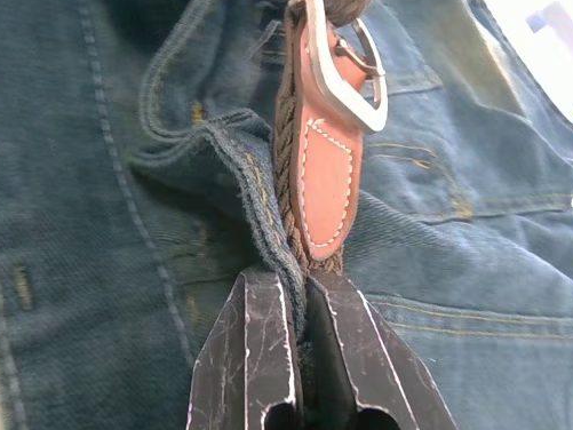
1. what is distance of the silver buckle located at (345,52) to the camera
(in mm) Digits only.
132
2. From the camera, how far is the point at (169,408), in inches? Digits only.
3.4
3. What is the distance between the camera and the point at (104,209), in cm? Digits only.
10.6
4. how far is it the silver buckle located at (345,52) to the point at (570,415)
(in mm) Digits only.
166
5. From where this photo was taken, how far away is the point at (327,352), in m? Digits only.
0.068
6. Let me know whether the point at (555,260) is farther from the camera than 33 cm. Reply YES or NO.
NO
